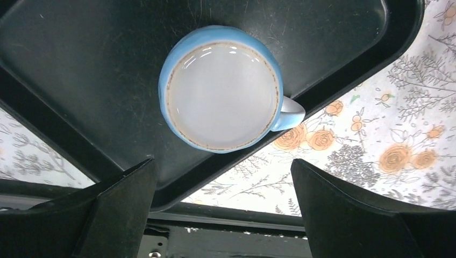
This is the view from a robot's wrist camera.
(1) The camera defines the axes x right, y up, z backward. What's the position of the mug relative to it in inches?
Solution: -0.1, 0.7, -5.7
